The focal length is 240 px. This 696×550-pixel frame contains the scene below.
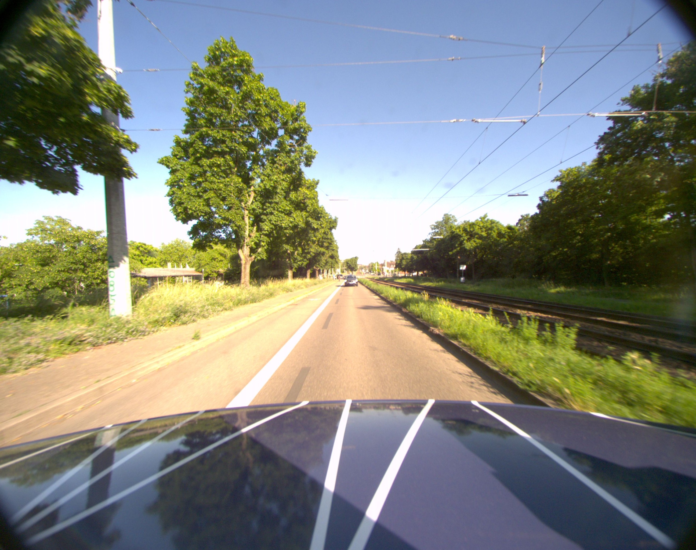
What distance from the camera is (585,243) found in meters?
22.7

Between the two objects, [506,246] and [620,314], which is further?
[506,246]

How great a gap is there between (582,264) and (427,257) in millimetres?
40487

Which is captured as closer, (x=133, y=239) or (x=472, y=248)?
(x=472, y=248)

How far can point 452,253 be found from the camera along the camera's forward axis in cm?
4379

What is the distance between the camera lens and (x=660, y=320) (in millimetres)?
7710

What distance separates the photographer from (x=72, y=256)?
23026mm

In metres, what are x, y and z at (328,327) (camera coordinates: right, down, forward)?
(-0.68, 1.61, 7.88)

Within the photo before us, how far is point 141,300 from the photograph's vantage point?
29.9 feet

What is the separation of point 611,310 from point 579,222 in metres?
20.9

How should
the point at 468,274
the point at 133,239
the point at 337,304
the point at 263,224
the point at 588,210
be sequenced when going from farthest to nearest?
1. the point at 133,239
2. the point at 468,274
3. the point at 588,210
4. the point at 263,224
5. the point at 337,304

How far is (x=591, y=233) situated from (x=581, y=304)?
584 inches

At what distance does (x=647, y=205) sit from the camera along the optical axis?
16.0 metres

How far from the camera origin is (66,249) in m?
25.9

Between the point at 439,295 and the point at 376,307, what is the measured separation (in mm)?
8441

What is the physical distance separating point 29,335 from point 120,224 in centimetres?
330

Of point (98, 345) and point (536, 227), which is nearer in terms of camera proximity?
point (98, 345)

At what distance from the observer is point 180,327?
7384 millimetres

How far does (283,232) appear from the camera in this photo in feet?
63.1

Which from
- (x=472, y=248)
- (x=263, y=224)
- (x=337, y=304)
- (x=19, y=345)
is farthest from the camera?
(x=472, y=248)

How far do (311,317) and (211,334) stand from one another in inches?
152

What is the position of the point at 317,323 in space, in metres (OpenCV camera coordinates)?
(-1.11, 1.61, 8.64)

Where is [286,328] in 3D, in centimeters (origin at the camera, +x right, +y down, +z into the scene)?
(-205, 166, 797)
